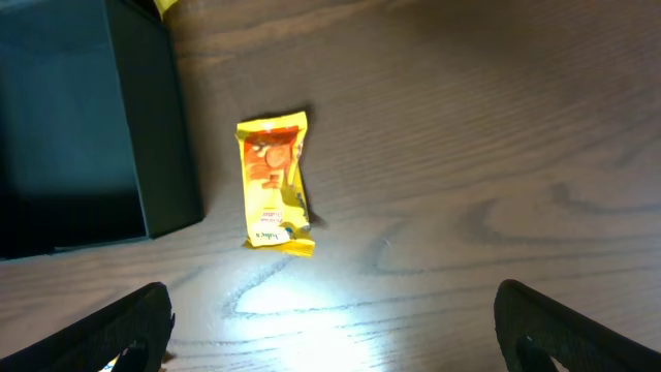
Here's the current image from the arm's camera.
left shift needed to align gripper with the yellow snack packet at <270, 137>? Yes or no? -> yes
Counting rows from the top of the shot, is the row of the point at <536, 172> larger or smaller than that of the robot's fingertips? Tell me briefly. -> The row number is smaller for the point at <536, 172>.
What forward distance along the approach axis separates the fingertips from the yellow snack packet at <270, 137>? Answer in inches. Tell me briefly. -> Something like 7.8 inches.
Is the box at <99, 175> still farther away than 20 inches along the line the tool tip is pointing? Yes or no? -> no
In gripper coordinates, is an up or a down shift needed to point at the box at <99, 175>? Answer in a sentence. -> It's down.
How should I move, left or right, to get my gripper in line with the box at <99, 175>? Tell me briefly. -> Confirmed: left.
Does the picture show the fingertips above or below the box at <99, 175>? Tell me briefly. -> The fingertips appear below the box at <99, 175> in the picture.
